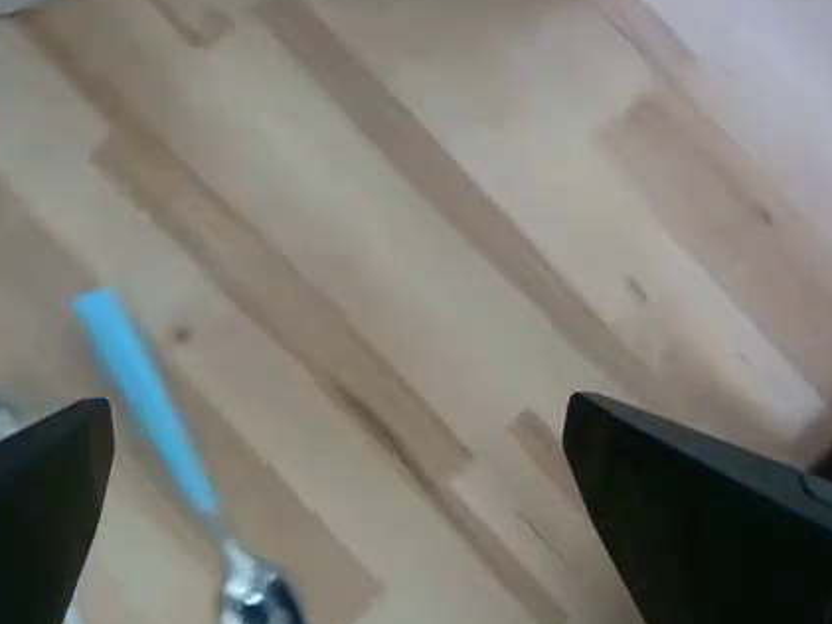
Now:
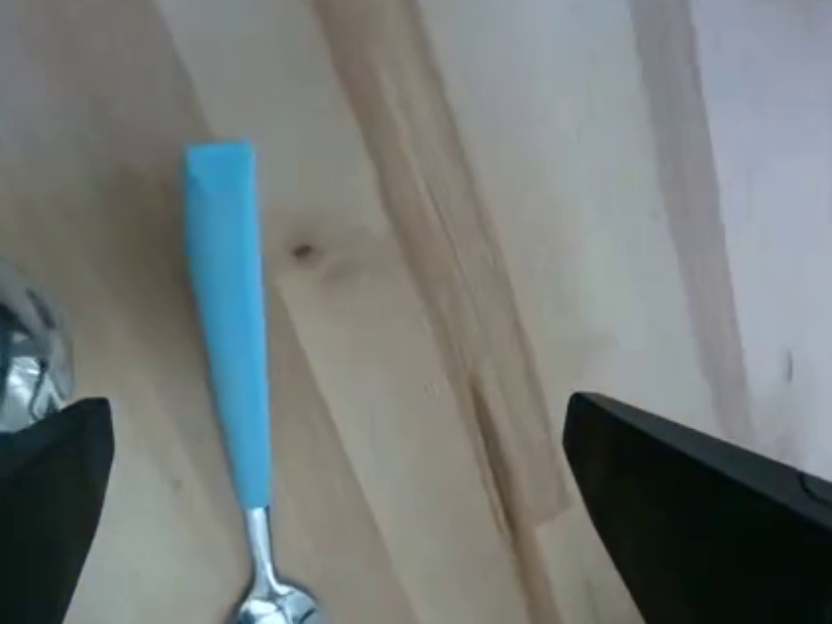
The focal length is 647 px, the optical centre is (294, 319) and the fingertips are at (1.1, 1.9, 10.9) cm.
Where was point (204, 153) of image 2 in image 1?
[86, 299]
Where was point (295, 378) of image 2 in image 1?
[210, 421]
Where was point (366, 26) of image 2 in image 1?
[166, 190]
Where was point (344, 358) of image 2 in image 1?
[236, 395]
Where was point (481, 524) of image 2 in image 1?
[396, 488]
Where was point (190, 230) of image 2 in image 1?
[94, 348]
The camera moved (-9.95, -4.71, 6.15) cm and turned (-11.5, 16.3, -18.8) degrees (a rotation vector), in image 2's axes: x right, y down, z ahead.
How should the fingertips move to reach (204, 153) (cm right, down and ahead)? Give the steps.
In image 1: (86, 299)
Lens distortion: small
With the camera's turn undone = (86, 299) rotated by (11.5, -16.3, 18.8) degrees = (-110, 41)
Parallax in x = -110 - 204 = -314 px
Pixels from centre = -110 - 294 = -404 px
Depth = (focal length * move right - pixels from centre * move ahead) / parallax = (647 * (-9.95) - (-404) * 6.15) / (-314) = (-6437.65 - (-2484.6)) / (-314) = -3953.05 / (-314) = 12.6 cm
Right of the camera = (x - centre x) * depth / focal length = (204 - 294) * 12.6 / 647 = -1.8 cm
Down from the camera = (y - centre y) * depth / focal length = (153 - 319) * 12.6 / 647 = -3.2 cm
From the fingertips = (right, down, depth) - fingertips = (-1.8, -3.2, 12.6) - (1.1, 1.9, 10.9) = (-2.9, -5.1, 1.7) cm
Between the fingers? no
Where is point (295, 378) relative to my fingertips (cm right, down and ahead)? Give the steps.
In image 1: (210, 421)
Lens distortion: small
With the camera's turn undone = (210, 421) rotated by (11.5, -16.3, 18.8) degrees = (4, 228)
Parallax in x = 4 - 295 = -291 px
Pixels from centre = 4 - 294 = -290 px
Depth = (focal length * move right - pixels from centre * move ahead) / parallax = (647 * (-9.95) - (-290) * 6.15) / (-291) = (-6437.65 - (-1783.5)) / (-291) = -4654.15 / (-291) = 16.0 cm
Right of the camera = (x - centre x) * depth / focal length = (295 - 294) * 16.0 / 647 = 0.0 cm
Down from the camera = (y - centre y) * depth / focal length = (378 - 319) * 16.0 / 647 = 1.5 cm
From the fingertips = (right, down, depth) - fingertips = (0.0, 1.5, 16.0) - (1.1, 1.9, 10.9) = (-1.1, -0.4, 5.1) cm
Between the fingers? no
